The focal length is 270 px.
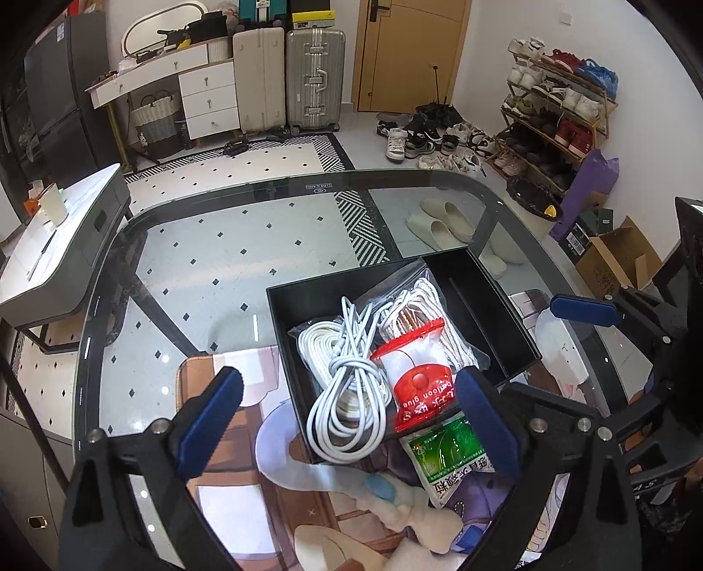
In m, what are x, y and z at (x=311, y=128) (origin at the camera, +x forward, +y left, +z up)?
(1.492, 0.247, 1.043)

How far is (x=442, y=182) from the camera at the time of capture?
47.6cm

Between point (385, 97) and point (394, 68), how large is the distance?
28.5 centimetres

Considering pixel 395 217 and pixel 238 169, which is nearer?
pixel 395 217

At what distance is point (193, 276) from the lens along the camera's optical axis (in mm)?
780

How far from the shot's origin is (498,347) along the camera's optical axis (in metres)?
0.21

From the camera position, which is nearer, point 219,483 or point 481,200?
point 219,483

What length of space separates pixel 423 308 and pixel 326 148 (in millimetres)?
1452

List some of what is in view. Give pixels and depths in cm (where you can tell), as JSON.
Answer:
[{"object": "glass worktop", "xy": [197, 246]}, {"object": "coiled white cable", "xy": [347, 381]}, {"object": "pale plush toy", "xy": [408, 513], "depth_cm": 13.2}, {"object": "black box", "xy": [308, 302], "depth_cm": 20.5}, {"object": "red-and-white balloon glue pouch", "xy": [422, 387], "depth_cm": 17.7}]

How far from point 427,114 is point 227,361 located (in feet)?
7.27

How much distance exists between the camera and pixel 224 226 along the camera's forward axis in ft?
3.03

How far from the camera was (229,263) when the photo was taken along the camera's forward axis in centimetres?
82.4

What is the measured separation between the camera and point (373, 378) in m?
0.15

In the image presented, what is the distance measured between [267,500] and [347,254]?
0.80 meters

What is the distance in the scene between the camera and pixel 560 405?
8.2cm

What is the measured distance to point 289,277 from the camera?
82.2cm

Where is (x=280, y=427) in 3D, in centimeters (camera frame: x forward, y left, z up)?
(19.1, 5.6, -10.8)

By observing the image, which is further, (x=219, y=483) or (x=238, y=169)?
(x=238, y=169)
